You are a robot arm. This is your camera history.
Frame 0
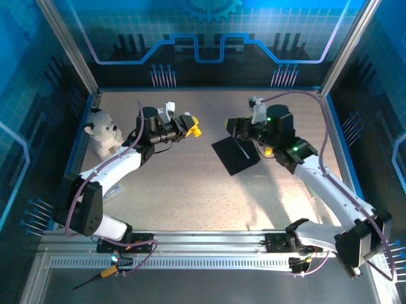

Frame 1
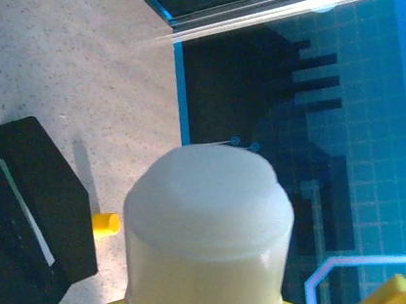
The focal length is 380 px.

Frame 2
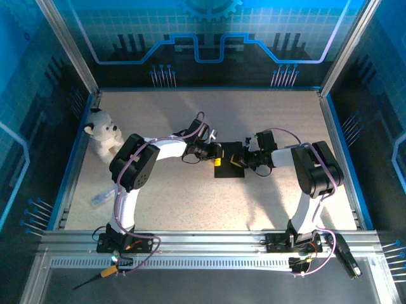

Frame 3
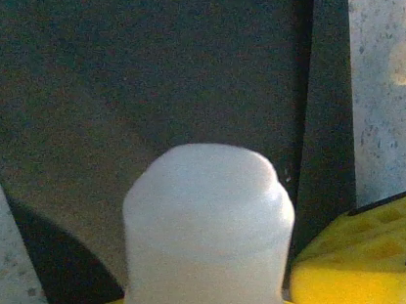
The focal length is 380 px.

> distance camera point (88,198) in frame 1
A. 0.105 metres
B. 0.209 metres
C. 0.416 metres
C
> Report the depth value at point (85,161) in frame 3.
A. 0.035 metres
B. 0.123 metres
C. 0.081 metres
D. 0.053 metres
C
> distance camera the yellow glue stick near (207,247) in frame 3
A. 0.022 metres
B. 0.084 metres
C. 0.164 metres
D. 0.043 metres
D
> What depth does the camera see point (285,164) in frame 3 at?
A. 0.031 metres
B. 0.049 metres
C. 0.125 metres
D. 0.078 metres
C
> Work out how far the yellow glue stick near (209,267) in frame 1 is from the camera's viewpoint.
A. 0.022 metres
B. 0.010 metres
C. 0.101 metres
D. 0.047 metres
D
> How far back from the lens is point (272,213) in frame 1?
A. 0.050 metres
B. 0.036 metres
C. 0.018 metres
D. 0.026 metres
A
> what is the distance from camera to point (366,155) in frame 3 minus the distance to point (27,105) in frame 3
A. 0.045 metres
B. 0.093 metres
B
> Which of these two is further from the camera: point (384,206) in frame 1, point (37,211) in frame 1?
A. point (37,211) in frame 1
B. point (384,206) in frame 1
B
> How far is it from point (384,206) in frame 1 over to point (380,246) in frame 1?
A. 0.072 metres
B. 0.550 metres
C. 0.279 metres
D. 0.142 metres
A
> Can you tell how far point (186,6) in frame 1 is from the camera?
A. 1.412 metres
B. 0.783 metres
B
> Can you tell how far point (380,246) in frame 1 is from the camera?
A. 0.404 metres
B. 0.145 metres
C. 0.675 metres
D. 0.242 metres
C
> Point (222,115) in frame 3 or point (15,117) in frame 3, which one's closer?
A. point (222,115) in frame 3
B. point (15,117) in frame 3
B
